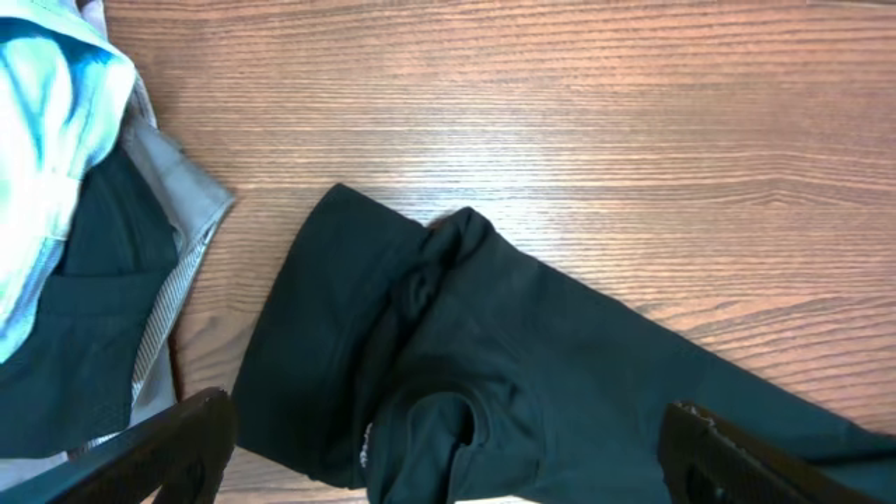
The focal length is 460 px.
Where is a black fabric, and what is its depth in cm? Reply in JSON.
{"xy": [66, 373], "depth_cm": 22.0}
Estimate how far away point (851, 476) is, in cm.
37.4
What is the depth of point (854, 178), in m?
0.40
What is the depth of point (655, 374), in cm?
36.1
